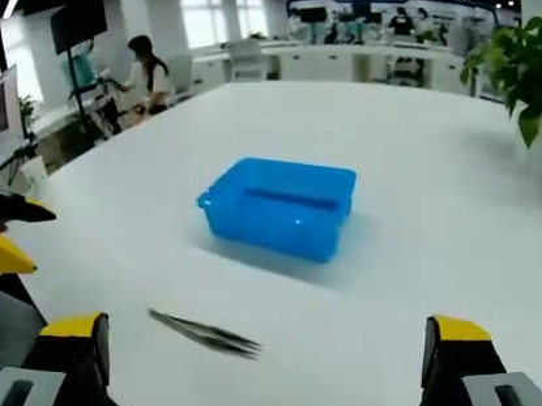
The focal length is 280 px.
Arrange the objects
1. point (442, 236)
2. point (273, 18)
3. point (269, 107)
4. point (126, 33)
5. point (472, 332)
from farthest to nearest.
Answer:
point (273, 18) > point (126, 33) > point (269, 107) > point (442, 236) > point (472, 332)

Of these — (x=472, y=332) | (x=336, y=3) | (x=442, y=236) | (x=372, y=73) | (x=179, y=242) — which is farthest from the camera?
(x=336, y=3)

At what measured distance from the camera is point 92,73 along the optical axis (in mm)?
1399

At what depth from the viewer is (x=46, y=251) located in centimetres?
34.0

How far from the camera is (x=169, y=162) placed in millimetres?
550

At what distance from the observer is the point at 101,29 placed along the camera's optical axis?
1275 mm

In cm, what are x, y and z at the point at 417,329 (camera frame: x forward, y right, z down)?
(20.8, 13.2, 11.7)

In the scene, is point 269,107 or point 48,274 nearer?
point 48,274

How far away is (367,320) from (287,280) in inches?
3.64

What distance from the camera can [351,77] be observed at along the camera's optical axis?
240.0 centimetres

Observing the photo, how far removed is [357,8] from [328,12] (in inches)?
22.92

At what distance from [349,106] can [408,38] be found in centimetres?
470.6

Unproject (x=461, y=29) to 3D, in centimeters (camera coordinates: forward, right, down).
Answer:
(197.6, 205.7, -179.3)

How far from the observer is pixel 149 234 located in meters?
0.36

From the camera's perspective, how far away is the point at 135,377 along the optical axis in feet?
0.63

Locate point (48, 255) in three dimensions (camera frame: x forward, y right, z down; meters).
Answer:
(0.332, -0.352, 0.091)

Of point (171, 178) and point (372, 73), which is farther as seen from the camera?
point (372, 73)

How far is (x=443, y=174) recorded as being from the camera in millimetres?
402

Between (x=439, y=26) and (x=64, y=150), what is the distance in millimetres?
5870

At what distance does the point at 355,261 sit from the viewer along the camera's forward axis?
0.29m

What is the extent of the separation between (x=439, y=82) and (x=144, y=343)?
2690 mm

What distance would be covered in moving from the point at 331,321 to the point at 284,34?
623.8cm
